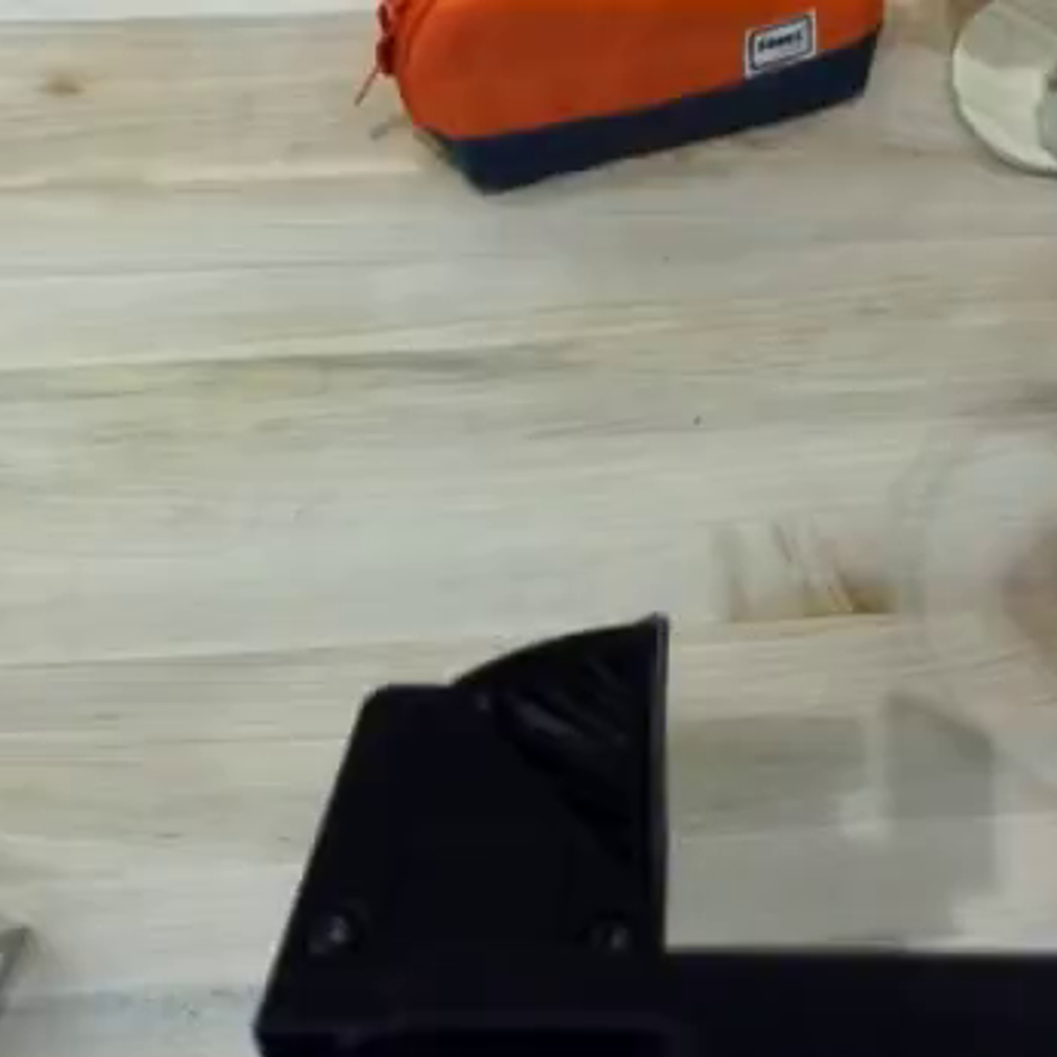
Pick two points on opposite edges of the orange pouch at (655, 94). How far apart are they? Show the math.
Actual span ≈ 22.3 cm
Opposite edges: (401, 94), (856, 94)
Span in the image = 856 - 401 = 455 px
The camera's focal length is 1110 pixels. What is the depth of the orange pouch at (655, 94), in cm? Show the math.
Depth = focal length × actual span / span in the image = 1110 × 22.3 / 455 = 54.4 cm
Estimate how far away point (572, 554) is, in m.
0.507
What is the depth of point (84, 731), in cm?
48.3
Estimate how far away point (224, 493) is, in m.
0.508
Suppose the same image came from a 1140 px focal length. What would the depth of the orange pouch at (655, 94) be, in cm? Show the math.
Depth = focal length × actual span / span in the image = 1140 × 22.3 / 455 = 55.9 cm
